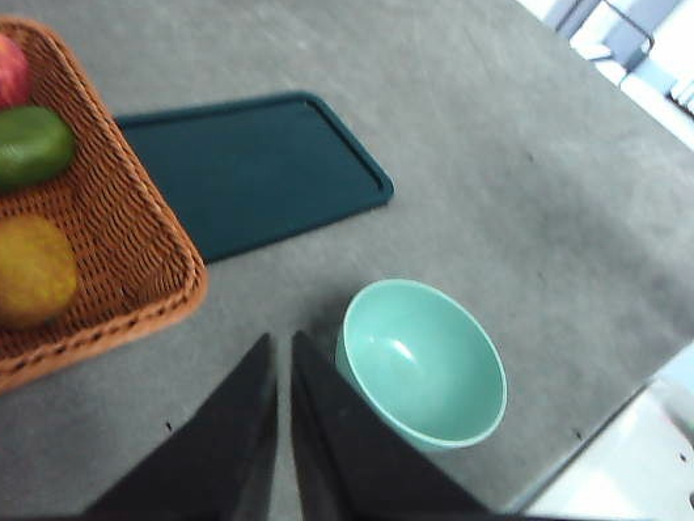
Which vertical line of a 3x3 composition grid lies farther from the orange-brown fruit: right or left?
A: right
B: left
A
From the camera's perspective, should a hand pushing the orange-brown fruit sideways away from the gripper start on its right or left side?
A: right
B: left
A
